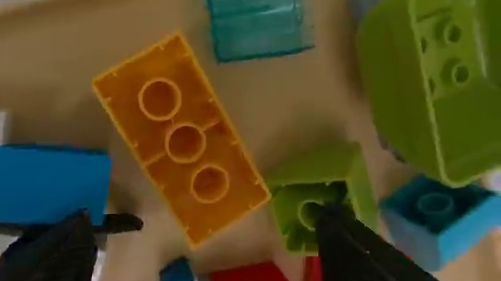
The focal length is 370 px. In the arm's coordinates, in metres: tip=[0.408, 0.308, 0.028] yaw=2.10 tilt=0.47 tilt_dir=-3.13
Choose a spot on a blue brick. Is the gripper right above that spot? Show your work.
Blue brick: at (437, 221)
Spot straight below the gripper: (189, 198)
Error right in the image ≈ 0.100 m
Error up in the image ≈ -0.019 m
Image right, in the arm's axes = (cos(yaw), sin(yaw)) = (cos(2.10), sin(2.10)) = (-0.505, 0.863)
Image up, in the arm's axes = (-sin(yaw), cos(yaw)) = (-0.863, -0.505)
Move = error right × image right + error up × image up = 0.100 × (-0.505, 0.863) + (-0.019) × (-0.863, -0.505) = (-0.034, 0.096) m
Target = tip + move = (0.408, 0.308) + (-0.034, 0.096) = (0.374, 0.404) m
Length of the move = √((-0.034)² + 0.096²) = 0.102 m
Lined up (within 0.02 m)? 0.102 ≥ 0.02, so no
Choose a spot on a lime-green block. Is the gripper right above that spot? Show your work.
Lime-green block: at (428, 40)
Spot straight below the gripper: (189, 198)
Error right in the image ≈ 0.092 m
Error up in the image ≈ 0.052 m
Image right, in the arm's axes = (cos(yaw), sin(yaw)) = (cos(2.10), sin(2.10)) = (-0.505, 0.863)
Image up, in the arm's axes = (-sin(yaw), cos(yaw)) = (-0.863, -0.505)
Move = error right × image right + error up × image up = 0.092 × (-0.505, 0.863) + 0.052 × (-0.863, -0.505) = (-0.091, 0.053) m
Target = tip + move = (0.408, 0.308) + (-0.091, 0.053) = (0.317, 0.361) m
Length of the move = √((-0.091)² + 0.053²) = 0.105 m
Lined up (within 0.02 m)? 0.105 ≥ 0.02, so no
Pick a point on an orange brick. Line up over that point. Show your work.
Orange brick: at (158, 99)
Spot straight below the gripper: (189, 198)
Error right in the image ≈ -0.010 m
Error up in the image ≈ 0.032 m
Image right, in the arm's axes = (cos(yaw), sin(yaw)) = (cos(2.10), sin(2.10)) = (-0.505, 0.863)
Image up, in the arm's axes = (-sin(yaw), cos(yaw)) = (-0.863, -0.505)
Move = error right × image right + error up × image up = -0.010 × (-0.505, 0.863) + 0.032 × (-0.863, -0.505) = (-0.023, -0.025) m
Target = tip + move = (0.408, 0.308) + (-0.023, -0.025) = (0.385, 0.283) m
Length of the move = √((-0.023)² + (-0.025)²) = 0.034 m
Lined up before moving (within 0.02 m)? 0.034 ≥ 0.02, so no
